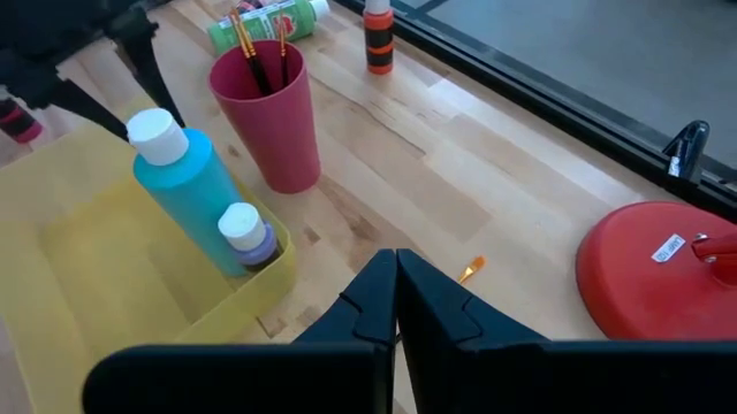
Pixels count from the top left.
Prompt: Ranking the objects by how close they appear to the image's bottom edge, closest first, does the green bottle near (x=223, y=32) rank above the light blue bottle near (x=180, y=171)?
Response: No.

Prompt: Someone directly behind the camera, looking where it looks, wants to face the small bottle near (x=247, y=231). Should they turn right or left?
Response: Left.

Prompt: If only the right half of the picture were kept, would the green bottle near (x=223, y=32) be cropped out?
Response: Yes.

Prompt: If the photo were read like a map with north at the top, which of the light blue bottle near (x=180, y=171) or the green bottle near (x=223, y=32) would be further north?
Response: The green bottle.

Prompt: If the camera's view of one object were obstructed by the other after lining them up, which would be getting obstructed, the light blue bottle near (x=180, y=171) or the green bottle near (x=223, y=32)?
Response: The green bottle.

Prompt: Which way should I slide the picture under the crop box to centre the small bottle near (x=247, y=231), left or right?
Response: Right.

